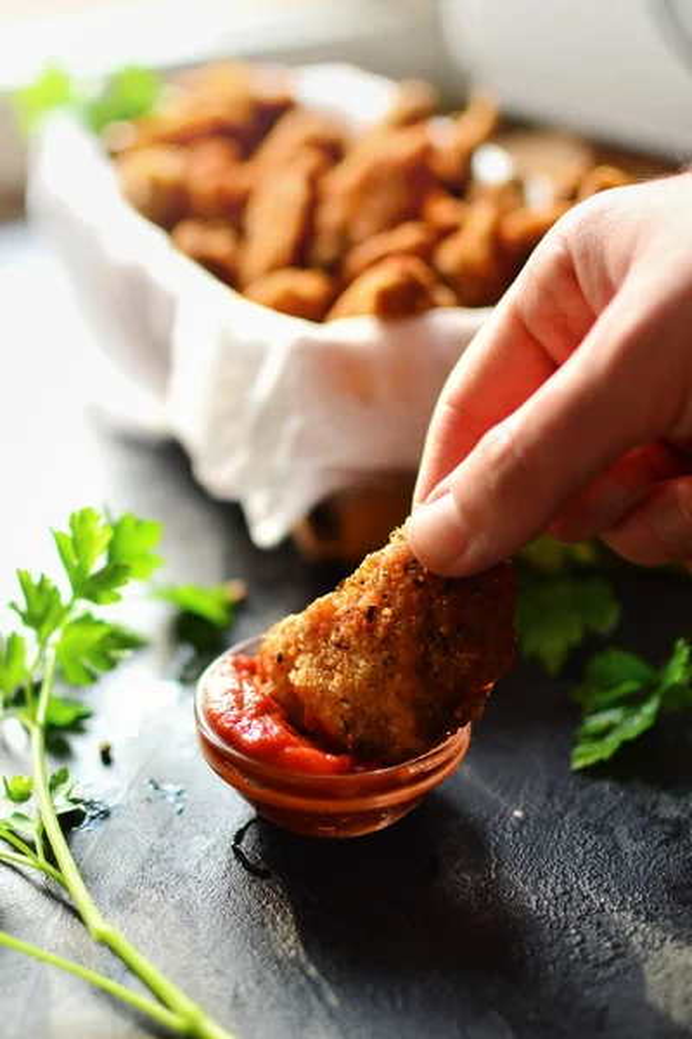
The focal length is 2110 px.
Prompt: Let me know whether the glass dipping bowl near (324, 793) exceeds 3 centimetres in width.
(A) No
(B) Yes
Response: (B)

Prompt: Planning a pinch grasp on the thin herb stem near (87, 901): how wide is it, in cm?
Response: 0.4 centimetres

Prompt: Any idea how far the white paper liner near (243, 350) is from the breaded nugget near (391, 655)?
(A) 9.3 centimetres
(B) 5.0 centimetres
(C) 32.0 centimetres
(D) 17.3 centimetres
Response: (D)

Prompt: how wide would u say the basket of nuggets near (300, 272) is
(A) 18.4 centimetres
(B) 28.1 centimetres
(C) 43.0 centimetres
(D) 65.7 centimetres
Response: (A)

Prompt: I'm curious how wide the breaded nugget near (391, 655) is.
(A) 8.3 centimetres
(B) 2.7 centimetres
(C) 4.7 centimetres
(D) 14.5 centimetres
Response: (C)

Prompt: Tell me the distance between the glass dipping bowl near (324, 793) and the parsley sprig near (89, 97).
(A) 61.8 centimetres
(B) 92.4 centimetres
(C) 41.3 centimetres
Response: (C)

Prompt: In terms of depth, which comes first from the camera: the breaded nugget near (391, 655) or the basket of nuggets near (300, 272)?
(A) the basket of nuggets
(B) the breaded nugget
Response: (B)

